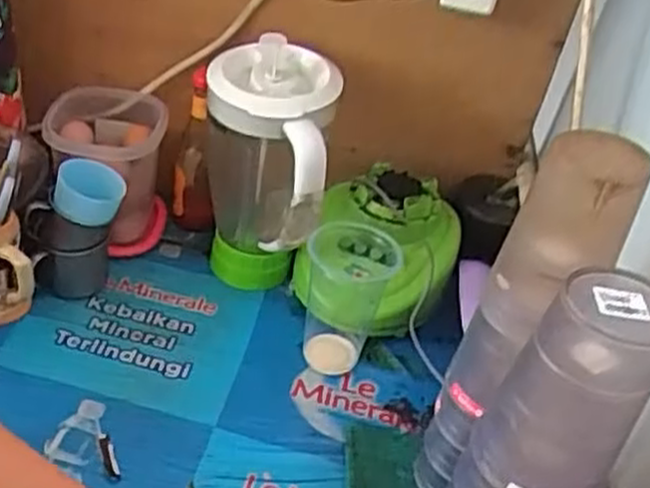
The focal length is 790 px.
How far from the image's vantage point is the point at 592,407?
0.483 m

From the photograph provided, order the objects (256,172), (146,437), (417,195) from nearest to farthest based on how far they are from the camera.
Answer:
(146,437) → (256,172) → (417,195)

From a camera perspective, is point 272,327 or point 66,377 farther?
point 272,327

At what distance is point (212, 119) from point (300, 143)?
0.110 m

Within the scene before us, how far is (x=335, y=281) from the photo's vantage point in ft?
2.889

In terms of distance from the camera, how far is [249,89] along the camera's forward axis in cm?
83.6

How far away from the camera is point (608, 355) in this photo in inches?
19.13

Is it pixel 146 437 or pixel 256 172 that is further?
pixel 256 172

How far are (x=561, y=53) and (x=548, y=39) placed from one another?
0.95 inches

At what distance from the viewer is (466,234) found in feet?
3.048

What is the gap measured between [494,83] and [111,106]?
44.9cm

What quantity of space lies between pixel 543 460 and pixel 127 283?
1.839ft

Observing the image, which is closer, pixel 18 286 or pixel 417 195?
pixel 18 286

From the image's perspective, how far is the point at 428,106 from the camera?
95.3cm

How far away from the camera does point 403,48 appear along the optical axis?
2.924 ft

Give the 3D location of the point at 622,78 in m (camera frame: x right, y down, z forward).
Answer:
(0.270, -0.152, 0.816)

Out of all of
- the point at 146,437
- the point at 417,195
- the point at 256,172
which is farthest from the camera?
the point at 417,195

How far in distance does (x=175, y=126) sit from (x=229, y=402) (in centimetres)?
38.4

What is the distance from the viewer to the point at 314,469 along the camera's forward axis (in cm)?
75.4

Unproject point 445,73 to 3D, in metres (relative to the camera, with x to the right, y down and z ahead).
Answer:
(0.125, -0.183, 0.914)

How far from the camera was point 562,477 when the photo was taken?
50.4cm

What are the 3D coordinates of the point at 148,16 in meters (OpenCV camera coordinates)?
(-0.210, -0.270, 0.936)

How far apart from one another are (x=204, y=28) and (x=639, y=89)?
47.7cm
